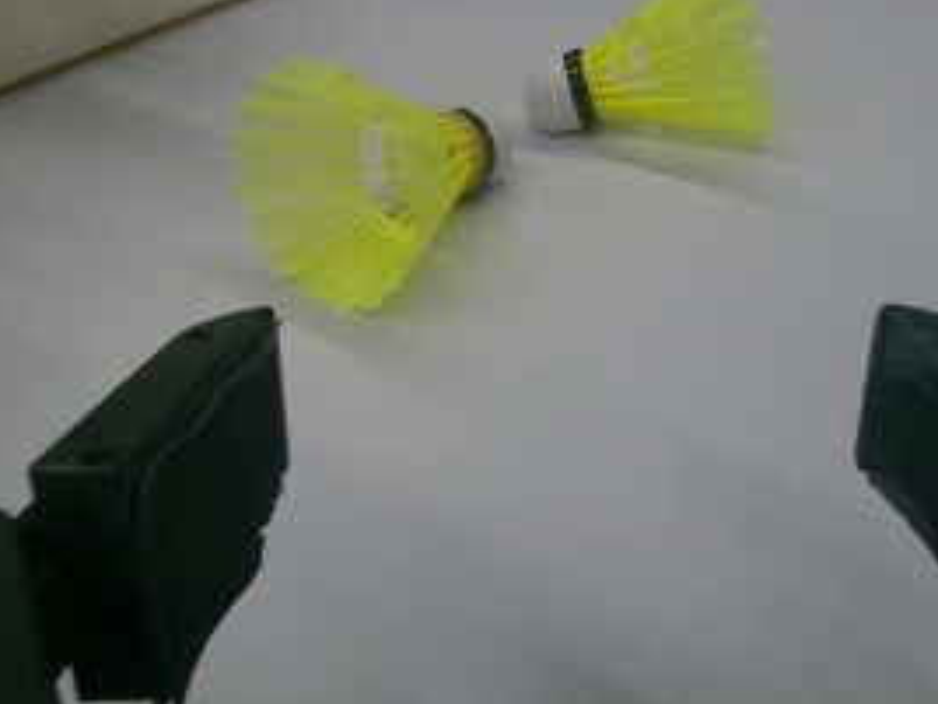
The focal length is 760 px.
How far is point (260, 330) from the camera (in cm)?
9.0
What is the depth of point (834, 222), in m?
0.227
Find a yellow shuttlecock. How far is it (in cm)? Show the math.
Pixel: (323, 215)
Edge pixels: (325, 301), (387, 93)
Span in pixels = √((387 - 325)² + (301 - 93)²) = 217 px
True span ≈ 5.9 cm
Depth = focal length · true span / span in pixels = 760 · 5.9 / 217 = 20.7 cm
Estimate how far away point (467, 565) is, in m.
0.146
